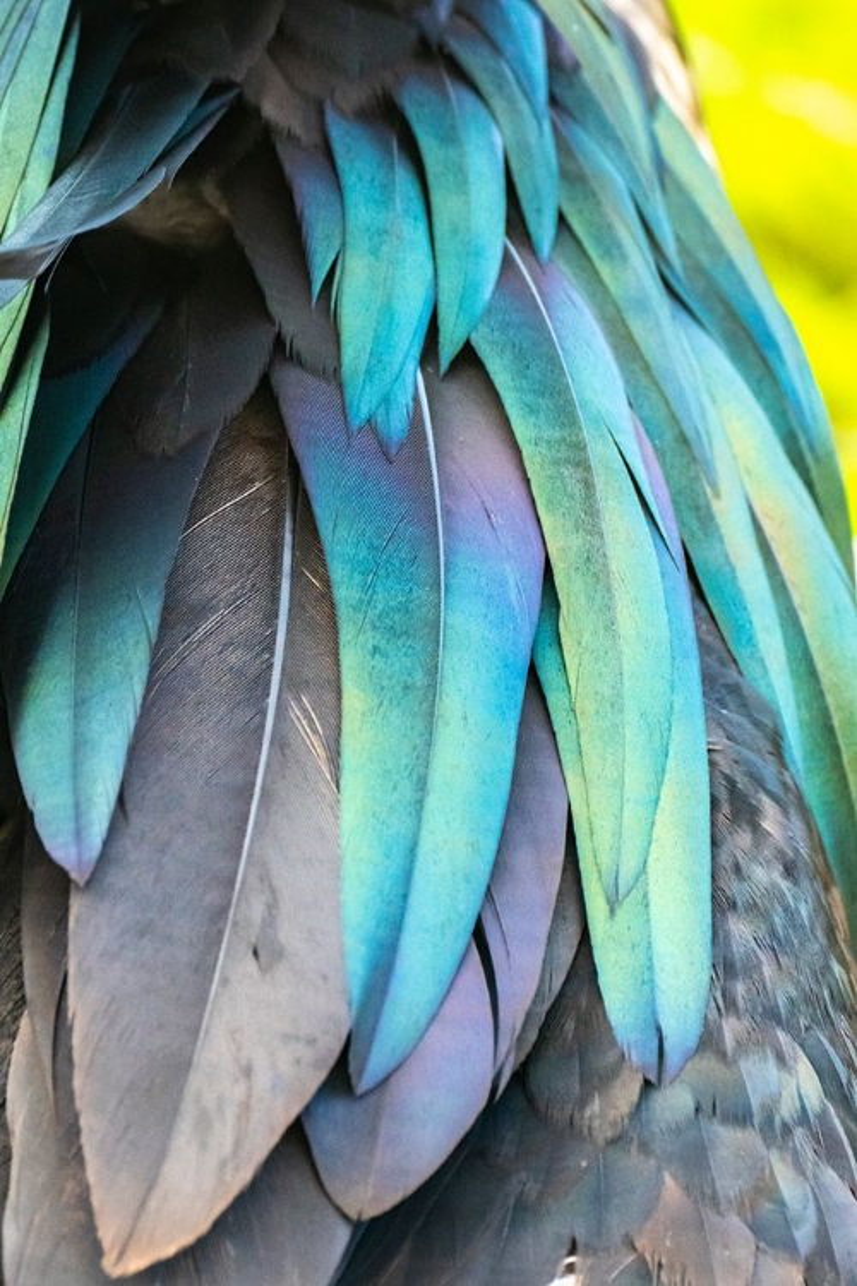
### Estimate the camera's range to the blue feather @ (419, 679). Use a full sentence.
From where the picture was taken, the blue feather @ (419, 679) is about 0.406 m away.

